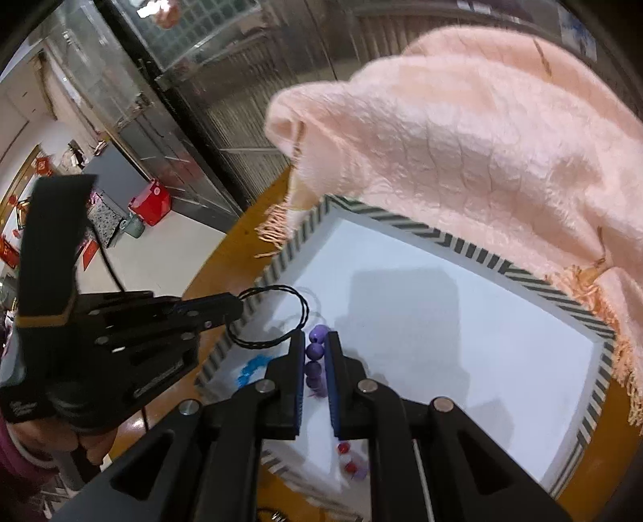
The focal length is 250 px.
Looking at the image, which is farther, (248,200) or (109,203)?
(109,203)

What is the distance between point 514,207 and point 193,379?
1.236 feet

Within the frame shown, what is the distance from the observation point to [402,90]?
16.5cm

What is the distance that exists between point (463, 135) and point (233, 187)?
135.0 cm

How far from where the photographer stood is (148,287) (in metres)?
1.700

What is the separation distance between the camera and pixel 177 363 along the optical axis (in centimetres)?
10.2

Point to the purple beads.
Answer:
(314,357)

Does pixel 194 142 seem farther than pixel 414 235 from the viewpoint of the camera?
Yes

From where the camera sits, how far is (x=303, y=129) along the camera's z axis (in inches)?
8.48

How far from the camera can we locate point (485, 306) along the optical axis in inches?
6.69

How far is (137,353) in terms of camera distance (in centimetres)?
9.0

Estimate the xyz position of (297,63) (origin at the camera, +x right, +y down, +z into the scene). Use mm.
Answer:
(-33, -525, 444)

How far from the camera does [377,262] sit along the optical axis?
0.225 meters

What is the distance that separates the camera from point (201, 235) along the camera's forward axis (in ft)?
5.704

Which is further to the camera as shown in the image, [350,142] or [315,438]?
[350,142]

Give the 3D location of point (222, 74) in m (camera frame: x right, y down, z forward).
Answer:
(-0.292, -0.661, 0.572)

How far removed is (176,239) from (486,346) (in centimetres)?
216.2

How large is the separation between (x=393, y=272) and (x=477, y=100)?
7.24 inches
